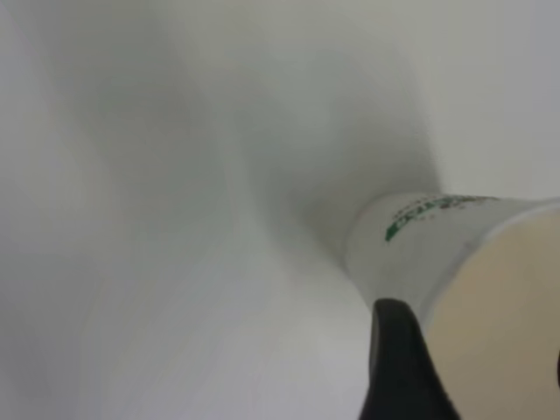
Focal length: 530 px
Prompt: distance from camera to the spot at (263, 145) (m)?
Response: About 0.262 meters

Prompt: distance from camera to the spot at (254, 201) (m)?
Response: About 0.267 meters

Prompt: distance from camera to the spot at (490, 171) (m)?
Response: About 0.288 meters

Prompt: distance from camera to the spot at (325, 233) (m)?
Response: About 0.278 meters

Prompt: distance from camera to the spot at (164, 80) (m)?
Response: About 0.247 meters

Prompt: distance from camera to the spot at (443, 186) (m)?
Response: About 0.285 meters

